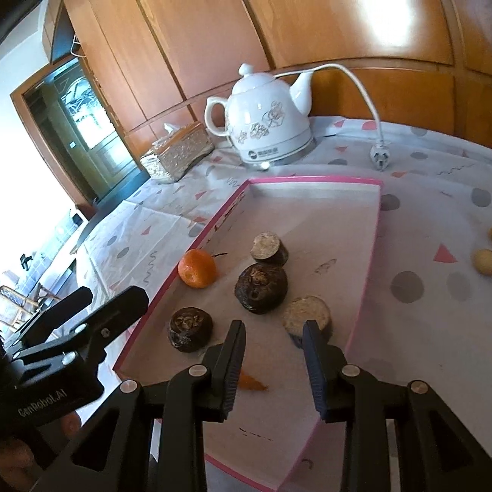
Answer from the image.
the small orange at column 197, row 270 aperture needed (inches): 1.6
closer to viewer the small orange at column 197, row 270 vs the white electric kettle at column 267, row 113: small orange
depth to the pink-rimmed tray at column 326, row 219 (inches): 10.0
